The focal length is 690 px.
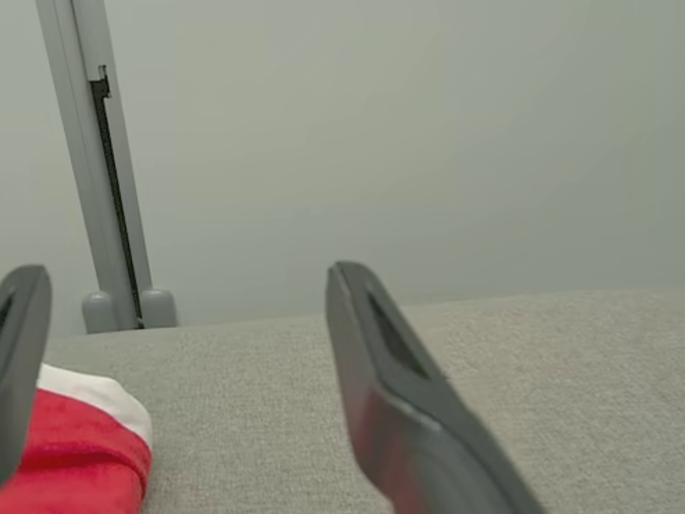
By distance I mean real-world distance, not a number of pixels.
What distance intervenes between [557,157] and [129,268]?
47.9 cm

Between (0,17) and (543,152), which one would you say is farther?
(543,152)

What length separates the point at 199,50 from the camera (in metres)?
0.669

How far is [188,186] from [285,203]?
107mm

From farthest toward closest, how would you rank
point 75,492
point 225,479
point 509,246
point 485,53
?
point 509,246
point 485,53
point 225,479
point 75,492

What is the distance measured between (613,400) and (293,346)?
0.169 metres

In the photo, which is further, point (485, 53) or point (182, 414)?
point (485, 53)

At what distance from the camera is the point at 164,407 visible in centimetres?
37.1

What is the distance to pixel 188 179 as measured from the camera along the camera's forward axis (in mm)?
726

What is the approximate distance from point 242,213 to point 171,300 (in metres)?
0.134

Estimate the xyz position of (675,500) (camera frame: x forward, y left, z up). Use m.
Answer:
(0.319, -0.127, -0.094)

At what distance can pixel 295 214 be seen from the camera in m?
0.761

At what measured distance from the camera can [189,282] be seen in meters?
0.780

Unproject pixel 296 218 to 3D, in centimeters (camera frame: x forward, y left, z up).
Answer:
(76.4, 5.0, 4.1)

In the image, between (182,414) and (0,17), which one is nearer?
(182,414)

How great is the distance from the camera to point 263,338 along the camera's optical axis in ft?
1.468

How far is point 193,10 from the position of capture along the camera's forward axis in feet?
2.137

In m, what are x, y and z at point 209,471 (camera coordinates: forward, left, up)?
(0.325, 0.062, -0.099)

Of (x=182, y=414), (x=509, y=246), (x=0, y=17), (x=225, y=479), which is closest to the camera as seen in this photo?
(x=225, y=479)

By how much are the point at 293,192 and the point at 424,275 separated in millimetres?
175

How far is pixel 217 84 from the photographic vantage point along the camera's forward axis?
2.255 ft

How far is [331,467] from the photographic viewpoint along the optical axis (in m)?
0.330

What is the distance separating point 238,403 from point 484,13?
19.35 inches
